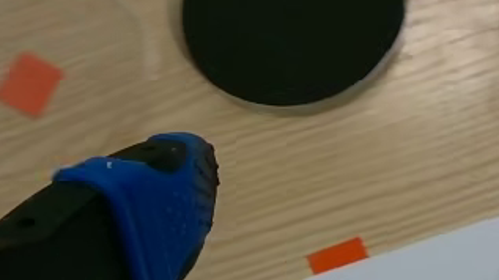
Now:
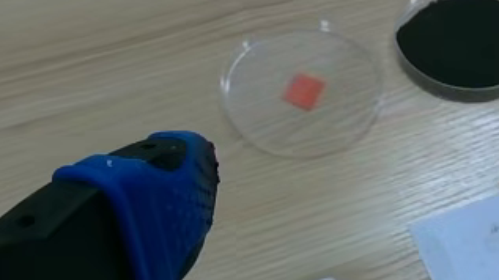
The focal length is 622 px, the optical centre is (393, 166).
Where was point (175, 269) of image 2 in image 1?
on the gripper
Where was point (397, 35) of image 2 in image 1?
out of view
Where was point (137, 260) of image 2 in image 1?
on the gripper
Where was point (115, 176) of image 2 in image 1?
on the gripper
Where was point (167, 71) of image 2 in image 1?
out of view
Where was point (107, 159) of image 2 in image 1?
on the gripper
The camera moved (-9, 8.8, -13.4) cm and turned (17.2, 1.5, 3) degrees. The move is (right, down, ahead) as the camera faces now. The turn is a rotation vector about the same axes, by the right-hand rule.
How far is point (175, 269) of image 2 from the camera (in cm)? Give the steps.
Same point in image 1: it moves with the camera, so can't triangulate
Depth ≈ 10.3 cm
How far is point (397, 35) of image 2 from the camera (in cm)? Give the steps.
Same point in image 1: out of view, so can't triangulate
Depth ≈ 37.6 cm
